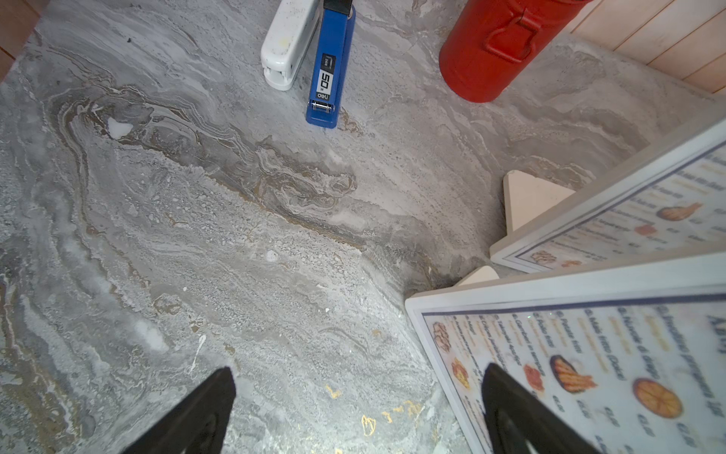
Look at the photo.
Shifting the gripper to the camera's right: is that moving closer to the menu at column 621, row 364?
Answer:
Yes
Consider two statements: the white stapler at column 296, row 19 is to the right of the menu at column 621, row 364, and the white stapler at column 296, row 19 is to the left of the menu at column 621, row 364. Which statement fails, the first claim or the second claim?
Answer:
The first claim
